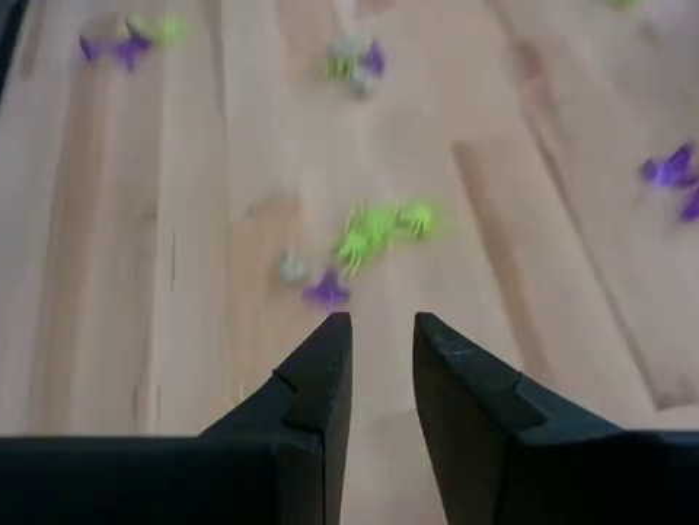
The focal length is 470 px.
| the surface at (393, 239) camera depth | 24 cm |
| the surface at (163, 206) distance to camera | 28 cm |
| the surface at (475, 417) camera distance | 7 cm |
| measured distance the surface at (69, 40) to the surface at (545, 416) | 46 cm |
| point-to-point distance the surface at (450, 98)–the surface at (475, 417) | 24 cm |
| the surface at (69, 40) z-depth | 39 cm |
